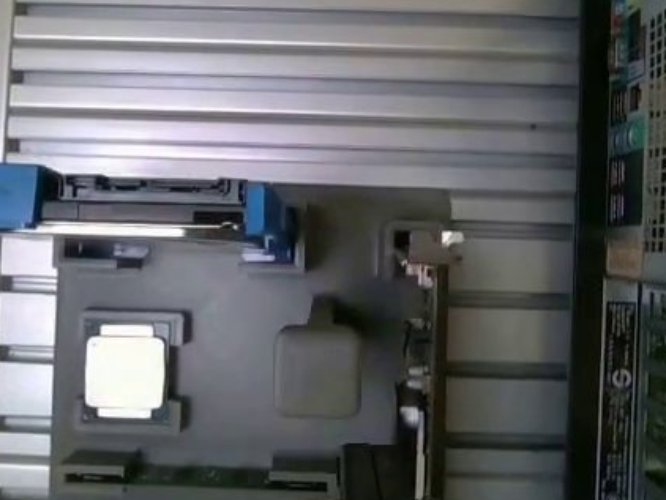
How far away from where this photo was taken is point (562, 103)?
352mm

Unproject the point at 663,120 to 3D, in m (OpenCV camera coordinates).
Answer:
(0.150, -0.059, 0.280)

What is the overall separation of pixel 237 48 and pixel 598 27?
200mm

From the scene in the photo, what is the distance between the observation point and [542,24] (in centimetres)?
35.2

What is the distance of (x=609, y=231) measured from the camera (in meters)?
0.328

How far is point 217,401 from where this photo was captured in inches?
13.46

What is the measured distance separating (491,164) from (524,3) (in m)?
0.095

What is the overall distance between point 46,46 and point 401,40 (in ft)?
0.678

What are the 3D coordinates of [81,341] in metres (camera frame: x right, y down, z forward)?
(-0.135, 0.049, 0.332)

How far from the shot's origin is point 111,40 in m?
0.353

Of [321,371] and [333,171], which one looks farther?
[333,171]

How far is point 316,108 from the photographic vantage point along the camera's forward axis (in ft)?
1.155

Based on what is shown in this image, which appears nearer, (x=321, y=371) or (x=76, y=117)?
(x=321, y=371)

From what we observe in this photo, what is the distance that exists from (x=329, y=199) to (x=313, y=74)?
7.3 centimetres

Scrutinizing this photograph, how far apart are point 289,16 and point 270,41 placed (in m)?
0.018

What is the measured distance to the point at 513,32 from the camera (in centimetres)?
35.1

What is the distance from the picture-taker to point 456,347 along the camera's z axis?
35.2 centimetres

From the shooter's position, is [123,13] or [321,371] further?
[123,13]

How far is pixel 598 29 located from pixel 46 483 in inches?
15.61

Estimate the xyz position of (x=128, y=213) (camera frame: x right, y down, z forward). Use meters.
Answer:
(-0.065, -0.012, 0.195)

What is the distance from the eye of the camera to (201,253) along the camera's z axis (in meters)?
0.343
